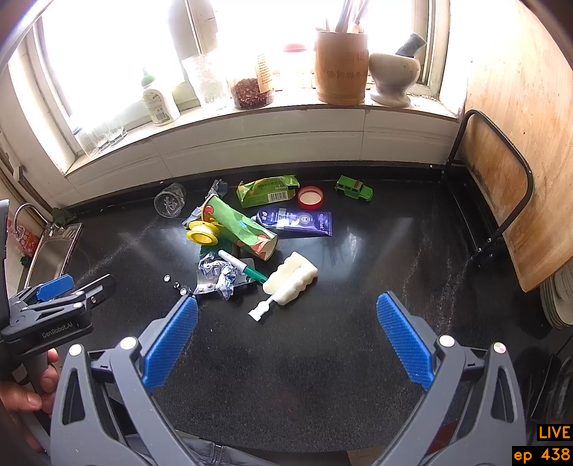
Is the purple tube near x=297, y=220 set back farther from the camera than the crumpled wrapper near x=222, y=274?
yes
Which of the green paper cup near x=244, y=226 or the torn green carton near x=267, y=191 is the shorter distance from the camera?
green paper cup
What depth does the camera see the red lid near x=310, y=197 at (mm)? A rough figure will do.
430
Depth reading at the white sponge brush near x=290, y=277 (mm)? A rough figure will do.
328
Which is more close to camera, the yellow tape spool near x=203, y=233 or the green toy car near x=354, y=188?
yellow tape spool
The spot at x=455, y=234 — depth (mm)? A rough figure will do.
362
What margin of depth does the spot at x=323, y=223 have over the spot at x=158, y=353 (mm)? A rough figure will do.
335
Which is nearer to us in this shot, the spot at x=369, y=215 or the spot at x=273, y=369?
spot at x=273, y=369
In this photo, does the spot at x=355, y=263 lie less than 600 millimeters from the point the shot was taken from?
yes
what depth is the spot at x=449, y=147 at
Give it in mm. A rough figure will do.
371
